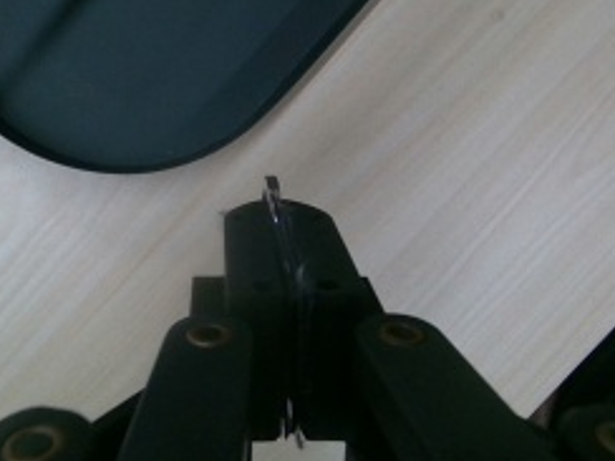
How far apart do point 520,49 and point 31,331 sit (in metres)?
0.25

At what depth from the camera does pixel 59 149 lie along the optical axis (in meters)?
0.21

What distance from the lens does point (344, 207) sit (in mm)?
249

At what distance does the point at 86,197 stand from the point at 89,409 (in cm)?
9.5

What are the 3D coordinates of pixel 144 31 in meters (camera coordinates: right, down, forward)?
(-0.067, -0.082, 0.215)

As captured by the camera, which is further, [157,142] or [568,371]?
[568,371]

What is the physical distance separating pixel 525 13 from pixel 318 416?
9.14 inches

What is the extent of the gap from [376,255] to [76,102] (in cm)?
14.7

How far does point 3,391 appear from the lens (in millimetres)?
223

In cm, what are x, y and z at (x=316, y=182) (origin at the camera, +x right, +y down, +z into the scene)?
(0.3, -2.1, 24.4)

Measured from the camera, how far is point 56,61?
0.21 metres

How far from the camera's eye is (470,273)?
0.886ft

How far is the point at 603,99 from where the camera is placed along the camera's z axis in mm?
273

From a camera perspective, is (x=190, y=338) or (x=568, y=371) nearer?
(x=190, y=338)

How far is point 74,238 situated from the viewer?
0.22m

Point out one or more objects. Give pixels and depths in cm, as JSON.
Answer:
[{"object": "tray", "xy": [104, 23], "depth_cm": 21.0}]

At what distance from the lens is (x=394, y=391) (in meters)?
0.06

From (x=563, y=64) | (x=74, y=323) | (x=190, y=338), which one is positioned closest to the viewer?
(x=190, y=338)
